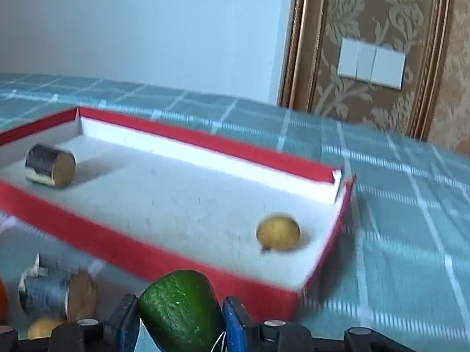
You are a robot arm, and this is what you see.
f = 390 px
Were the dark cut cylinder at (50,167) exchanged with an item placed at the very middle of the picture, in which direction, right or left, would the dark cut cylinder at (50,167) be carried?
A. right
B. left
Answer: A
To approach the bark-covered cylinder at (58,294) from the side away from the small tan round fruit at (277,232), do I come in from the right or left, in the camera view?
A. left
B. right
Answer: A
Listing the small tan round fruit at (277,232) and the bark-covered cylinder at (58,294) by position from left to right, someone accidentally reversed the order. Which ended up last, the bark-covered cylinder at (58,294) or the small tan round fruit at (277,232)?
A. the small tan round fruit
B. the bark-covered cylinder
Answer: B
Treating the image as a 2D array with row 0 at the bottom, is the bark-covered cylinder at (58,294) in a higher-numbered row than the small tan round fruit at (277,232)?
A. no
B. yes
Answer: A
